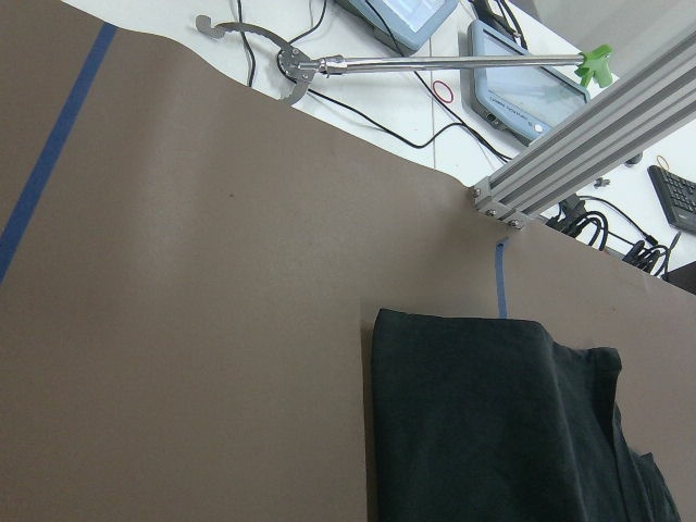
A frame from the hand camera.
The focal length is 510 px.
Where along the depth axis is the spot at [470, 122], counting from the camera?
1. 79.9 cm
2. 126.8 cm
=> 1
Which is the more faraway one, the spot at [499, 157] or the spot at [357, 444]?
1. the spot at [499, 157]
2. the spot at [357, 444]
=> 1
Estimate the extra distance from the camera to the spot at [427, 143] compared with the spot at [152, 95].
1. 33.5 cm
2. 17.0 cm
=> 1
If you measured straight from the spot at [152, 95] to the spot at [357, 444] with a ruler, what would you get?
1. 58.4 cm
2. 30.0 cm
=> 2
how far the spot at [213, 75] from the spot at [427, 143]
1. 52.4 cm
2. 37.3 cm
=> 2
Taking depth into account, what's the distance between the spot at [499, 157] and the spot at [219, 262]?
1. 57.4 cm
2. 31.2 cm
=> 1
